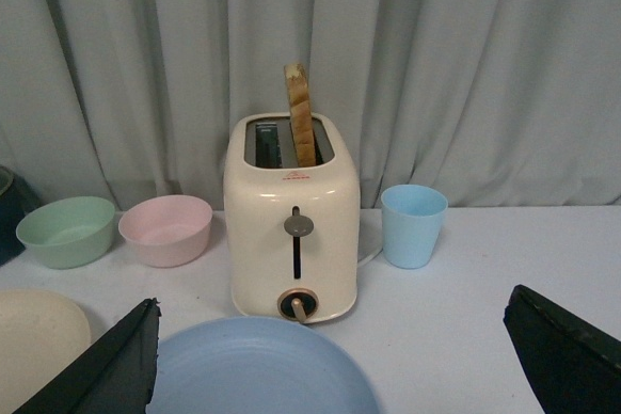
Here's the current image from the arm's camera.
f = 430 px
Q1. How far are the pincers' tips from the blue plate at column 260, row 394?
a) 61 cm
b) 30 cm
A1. b) 30 cm

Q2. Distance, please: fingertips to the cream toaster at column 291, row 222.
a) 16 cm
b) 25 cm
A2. b) 25 cm

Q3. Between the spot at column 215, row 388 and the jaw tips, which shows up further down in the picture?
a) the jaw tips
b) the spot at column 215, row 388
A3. b) the spot at column 215, row 388

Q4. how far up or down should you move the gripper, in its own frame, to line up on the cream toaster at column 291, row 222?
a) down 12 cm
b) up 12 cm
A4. a) down 12 cm

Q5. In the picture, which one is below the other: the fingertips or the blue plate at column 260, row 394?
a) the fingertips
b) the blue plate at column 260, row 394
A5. b) the blue plate at column 260, row 394

